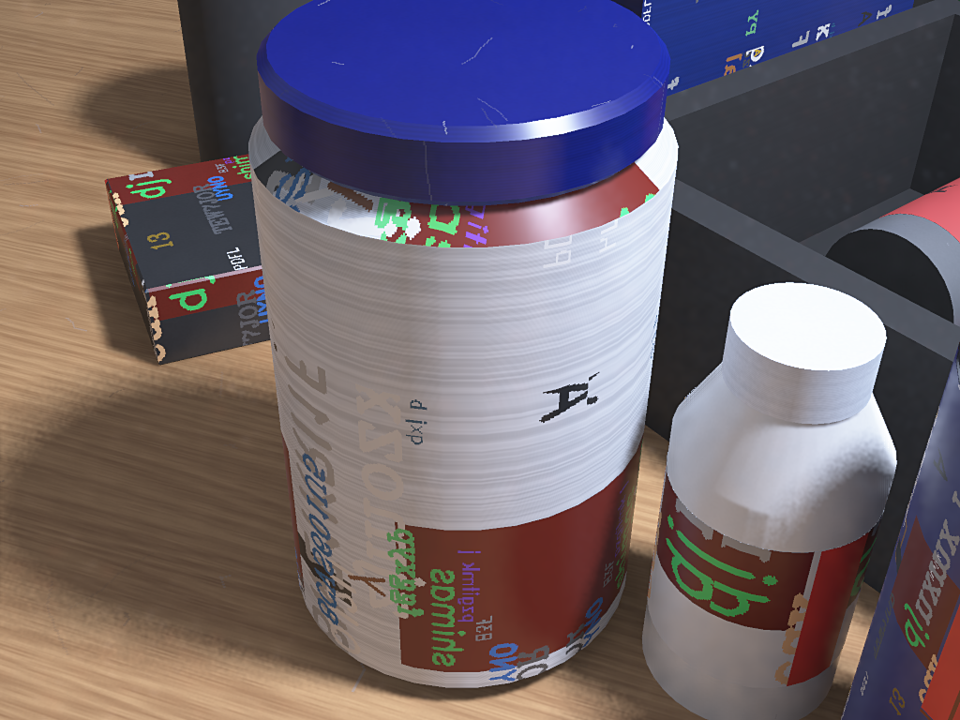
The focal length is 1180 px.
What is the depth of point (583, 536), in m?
0.26
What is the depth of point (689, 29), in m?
0.41
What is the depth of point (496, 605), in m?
0.26
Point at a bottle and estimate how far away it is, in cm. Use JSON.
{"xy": [770, 508], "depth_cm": 23.2}
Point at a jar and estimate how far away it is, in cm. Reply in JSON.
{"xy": [462, 318], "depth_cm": 21.0}
